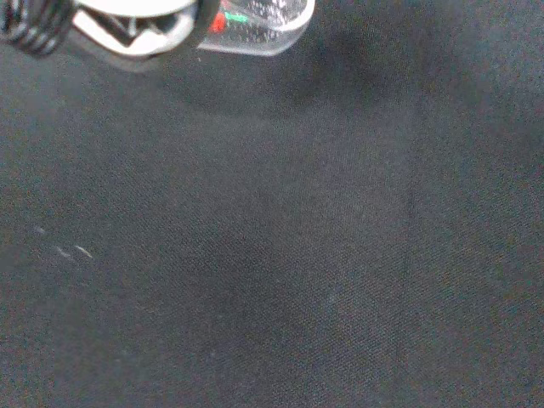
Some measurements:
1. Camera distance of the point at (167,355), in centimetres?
About 15.2 centimetres from the camera.
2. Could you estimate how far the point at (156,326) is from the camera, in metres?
0.154 metres from the camera.
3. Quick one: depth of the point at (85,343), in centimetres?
It's 15.1 centimetres away.
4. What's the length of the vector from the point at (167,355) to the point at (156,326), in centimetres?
Around 0.9 centimetres.
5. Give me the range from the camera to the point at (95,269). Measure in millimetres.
158 millimetres, roughly.
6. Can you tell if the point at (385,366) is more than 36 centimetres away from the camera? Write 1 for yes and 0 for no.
0
